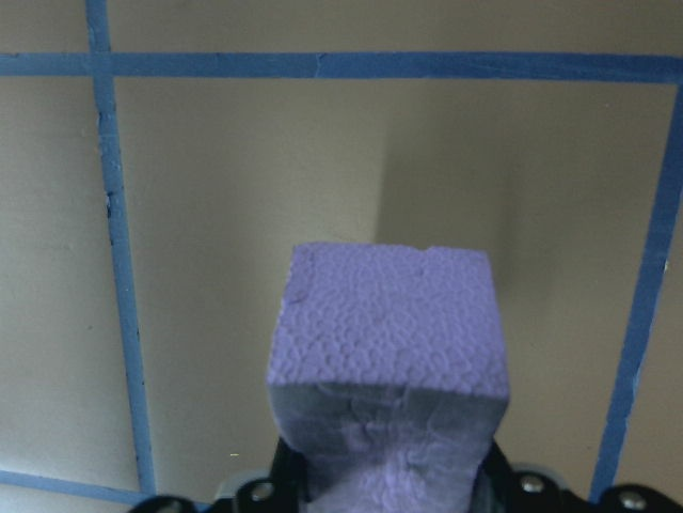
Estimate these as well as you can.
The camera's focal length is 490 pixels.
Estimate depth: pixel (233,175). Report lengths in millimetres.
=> 219
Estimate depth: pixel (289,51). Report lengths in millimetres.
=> 199
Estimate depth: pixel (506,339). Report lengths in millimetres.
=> 221
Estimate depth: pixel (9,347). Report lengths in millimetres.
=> 269
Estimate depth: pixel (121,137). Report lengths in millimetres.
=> 222
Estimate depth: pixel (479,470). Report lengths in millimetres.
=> 127
